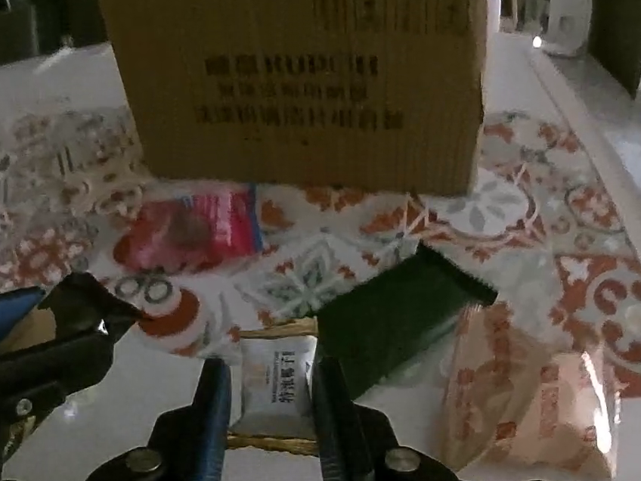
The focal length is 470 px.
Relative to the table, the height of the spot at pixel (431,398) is 0.0 cm.
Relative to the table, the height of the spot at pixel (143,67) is 9.1 cm.
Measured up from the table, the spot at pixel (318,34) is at 10.5 cm.
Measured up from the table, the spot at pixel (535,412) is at 3.4 cm.
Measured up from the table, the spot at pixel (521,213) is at 0.0 cm.
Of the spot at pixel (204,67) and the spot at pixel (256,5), the spot at pixel (204,67) is lower.
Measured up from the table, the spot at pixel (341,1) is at 12.4 cm.
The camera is 17.3 cm above the table.
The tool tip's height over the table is 6.1 cm.
